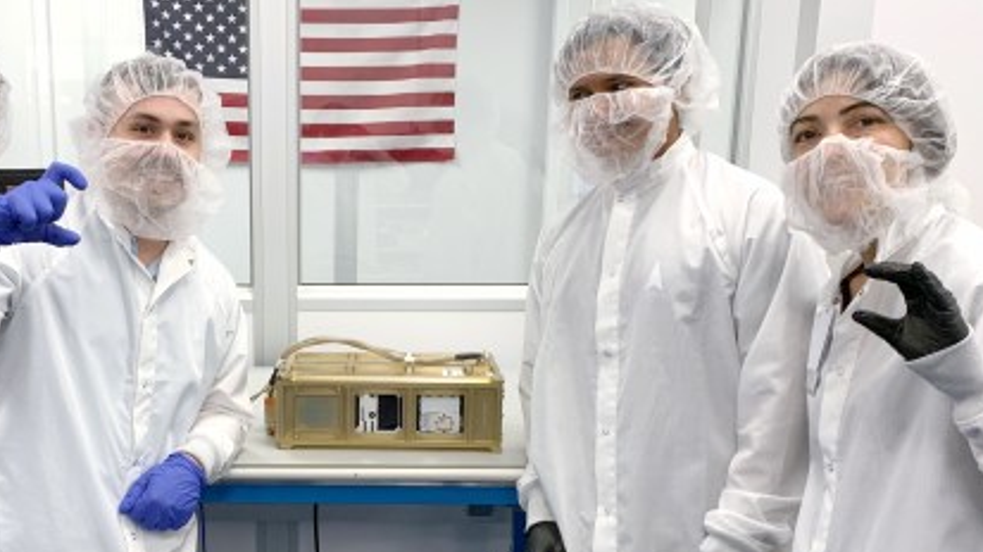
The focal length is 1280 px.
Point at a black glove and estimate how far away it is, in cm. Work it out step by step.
Position in the image: (919, 312)
Endpoints: (865, 267), (948, 346)
Size in the image = sqrt((948 - 865)^2 + (346 - 267)^2) = 115 px
Real size ≈ 14.8 cm
Distance from the camera = focal length * real size / size in the image = 1280 * 14.8 / 115 = 164.7 cm
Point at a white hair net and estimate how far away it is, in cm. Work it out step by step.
Position in the image: (879, 91)
Endpoints: (800, 70), (950, 122)
Size in the image = sqrt((950 - 800)^2 + (122 - 70)^2) = 159 px
Real size ≈ 22.8 cm
Distance from the camera = focal length * real size / size in the image = 1280 * 22.8 / 159 = 183.5 cm
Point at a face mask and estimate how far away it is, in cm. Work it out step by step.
Position in the image: (850, 191)
Endpoints: (786, 205), (919, 177)
Size in the image = sqrt((919 - 786)^2 + (205 - 177)^2) = 136 px
Real size ≈ 19.4 cm
Distance from the camera = focal length * real size / size in the image = 1280 * 19.4 / 136 = 182.6 cm
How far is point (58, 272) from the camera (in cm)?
220.0
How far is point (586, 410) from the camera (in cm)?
226.6
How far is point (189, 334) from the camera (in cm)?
227.5
